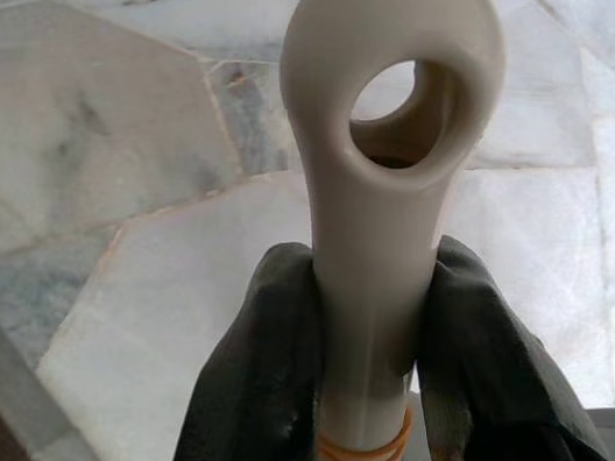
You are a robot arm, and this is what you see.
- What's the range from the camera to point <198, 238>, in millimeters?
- About 642 millimeters from the camera.
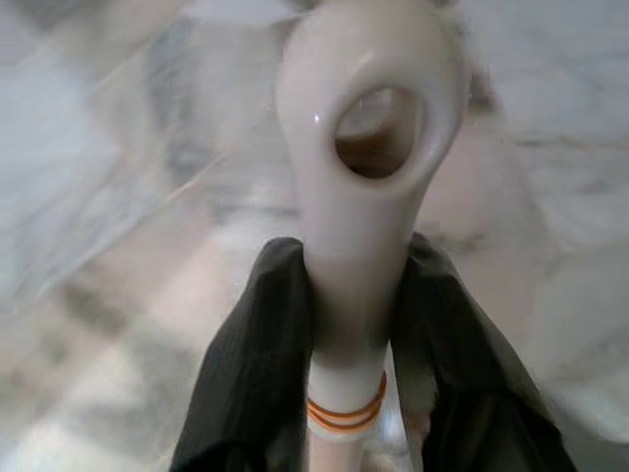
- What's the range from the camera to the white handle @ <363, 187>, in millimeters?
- About 62 millimeters from the camera.
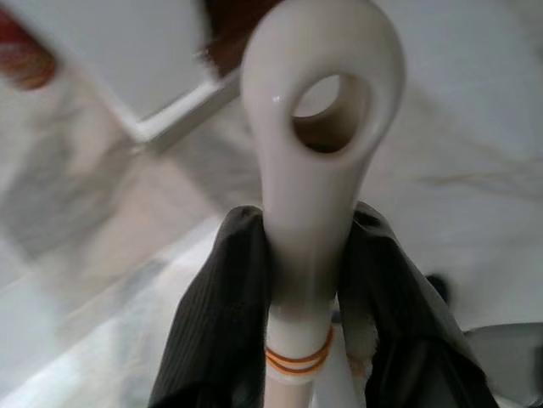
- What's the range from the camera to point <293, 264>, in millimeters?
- About 80 millimeters from the camera.
